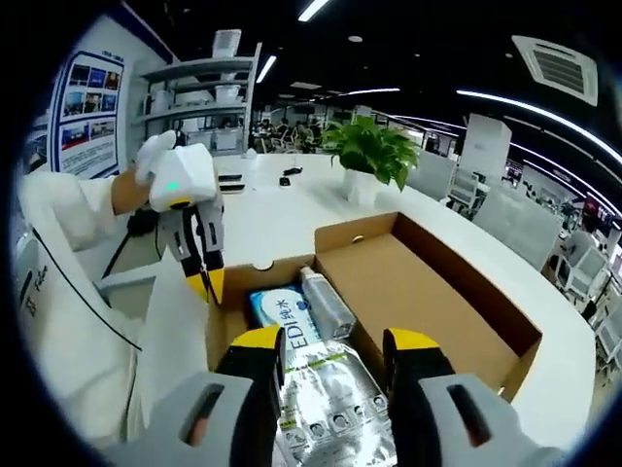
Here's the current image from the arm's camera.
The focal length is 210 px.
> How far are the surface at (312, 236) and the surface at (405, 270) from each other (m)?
0.294 metres
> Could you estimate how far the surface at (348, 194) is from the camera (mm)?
775 millimetres
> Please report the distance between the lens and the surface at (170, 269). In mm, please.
335 millimetres
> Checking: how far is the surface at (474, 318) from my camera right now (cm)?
19.2 centimetres
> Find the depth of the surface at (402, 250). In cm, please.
30.7 centimetres
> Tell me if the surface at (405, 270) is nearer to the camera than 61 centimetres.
yes
